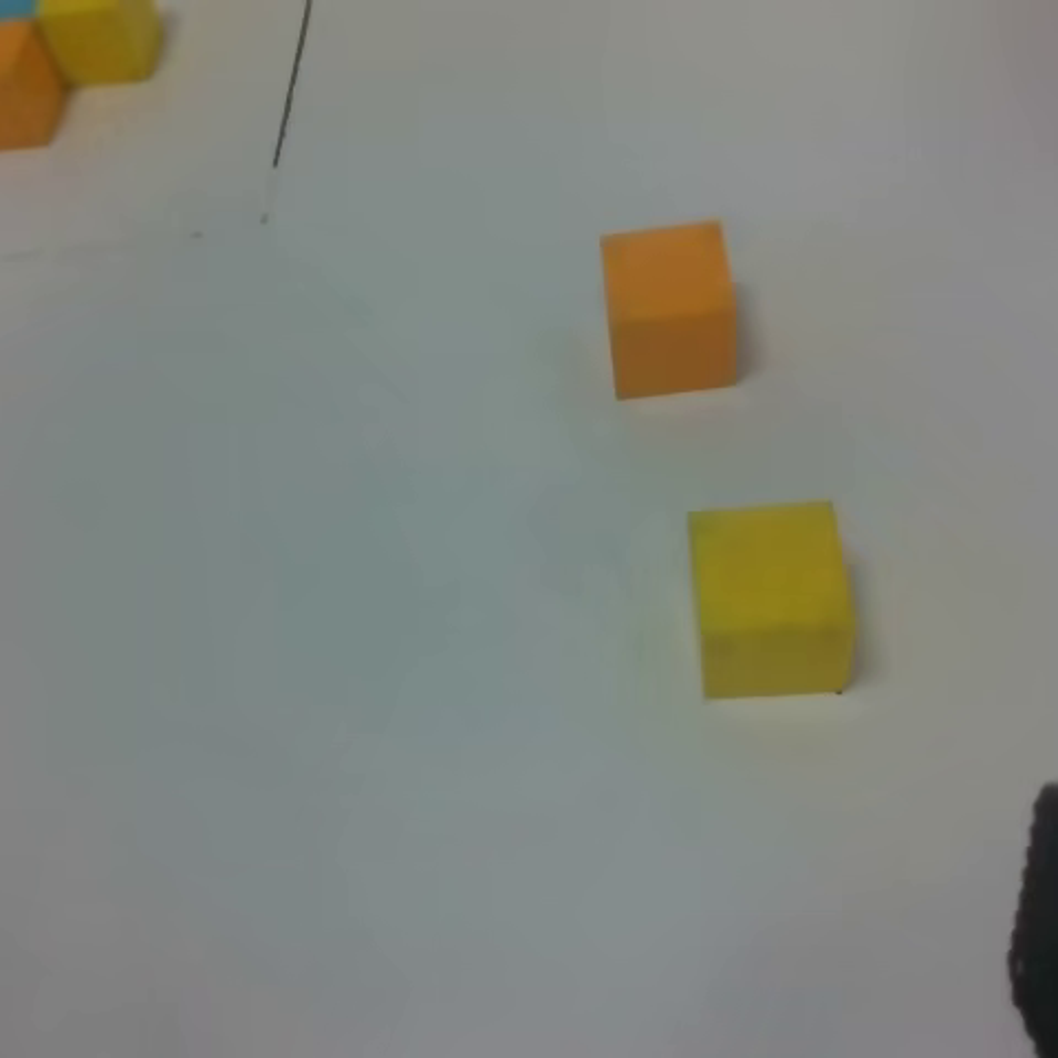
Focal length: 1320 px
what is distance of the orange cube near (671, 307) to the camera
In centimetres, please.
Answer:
It's roughly 43.0 centimetres from the lens.
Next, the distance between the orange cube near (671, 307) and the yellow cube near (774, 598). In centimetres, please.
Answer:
Approximately 11.5 centimetres.
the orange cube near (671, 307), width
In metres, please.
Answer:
0.040 metres, roughly.
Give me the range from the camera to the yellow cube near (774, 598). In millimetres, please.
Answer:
Around 360 millimetres.
